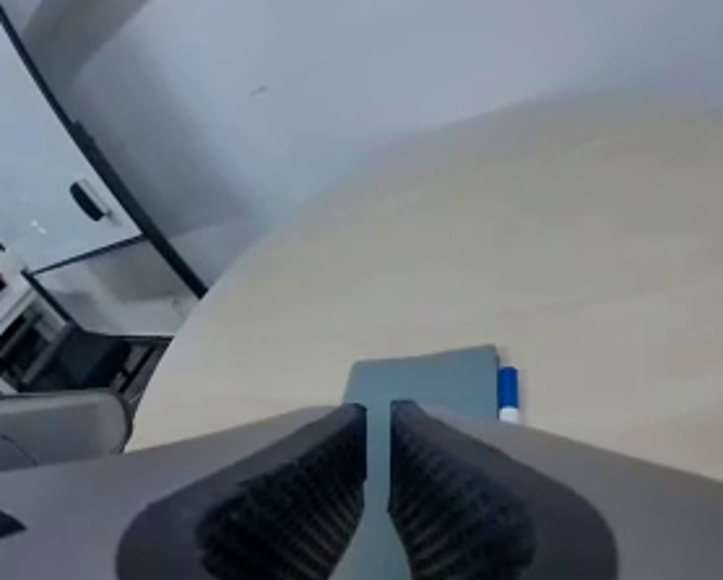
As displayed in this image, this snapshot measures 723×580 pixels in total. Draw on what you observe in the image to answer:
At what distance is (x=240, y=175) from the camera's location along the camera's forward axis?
1144mm

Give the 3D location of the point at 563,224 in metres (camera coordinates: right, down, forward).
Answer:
(0.248, -0.073, 0.444)

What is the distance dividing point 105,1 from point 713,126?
1.45 m

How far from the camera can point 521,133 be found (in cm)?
64.7

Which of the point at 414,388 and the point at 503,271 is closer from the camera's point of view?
the point at 414,388

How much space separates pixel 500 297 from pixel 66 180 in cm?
113.4

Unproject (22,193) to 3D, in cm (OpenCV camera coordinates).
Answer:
(-115.9, -27.1, 107.6)

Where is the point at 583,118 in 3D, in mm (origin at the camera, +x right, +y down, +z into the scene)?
(395, -289, 587)

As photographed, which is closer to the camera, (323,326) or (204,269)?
(323,326)

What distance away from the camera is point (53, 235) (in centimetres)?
118.4

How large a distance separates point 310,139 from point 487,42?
0.51 m

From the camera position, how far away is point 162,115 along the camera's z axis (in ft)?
3.49

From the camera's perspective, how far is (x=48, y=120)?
0.78m

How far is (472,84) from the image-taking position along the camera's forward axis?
2.435 feet

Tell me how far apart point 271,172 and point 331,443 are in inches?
42.87

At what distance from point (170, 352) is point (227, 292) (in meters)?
0.15

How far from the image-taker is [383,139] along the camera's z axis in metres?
0.91

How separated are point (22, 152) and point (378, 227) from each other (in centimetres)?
110.9

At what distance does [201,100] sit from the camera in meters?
0.98

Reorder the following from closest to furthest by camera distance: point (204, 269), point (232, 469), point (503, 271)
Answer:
point (232, 469) → point (503, 271) → point (204, 269)

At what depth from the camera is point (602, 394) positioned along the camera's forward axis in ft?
0.97

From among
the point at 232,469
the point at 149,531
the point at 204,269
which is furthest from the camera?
the point at 204,269

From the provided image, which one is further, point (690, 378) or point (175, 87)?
point (175, 87)
